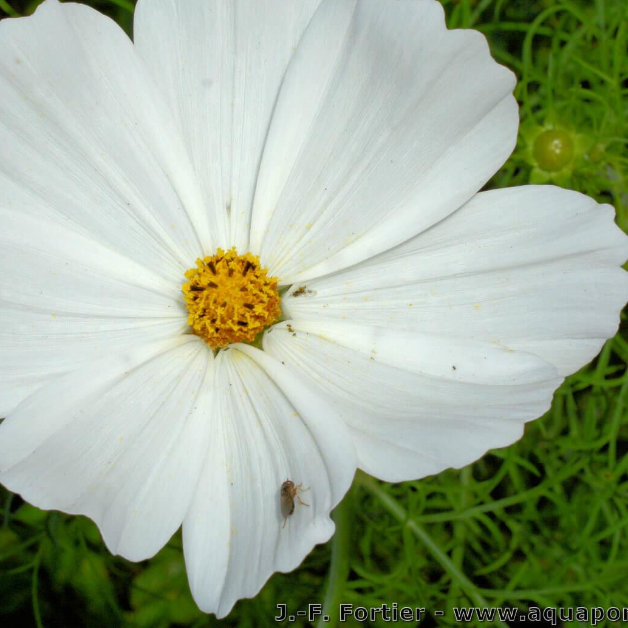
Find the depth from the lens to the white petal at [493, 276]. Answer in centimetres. ~13.8 cm.
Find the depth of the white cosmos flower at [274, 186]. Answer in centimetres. ~14.6 cm.
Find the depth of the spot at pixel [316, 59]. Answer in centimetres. ~13.9 cm.
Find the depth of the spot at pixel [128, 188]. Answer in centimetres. ~14.7 cm.
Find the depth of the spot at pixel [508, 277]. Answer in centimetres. ~13.8 cm.
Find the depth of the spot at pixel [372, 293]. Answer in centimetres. ~14.4 cm.
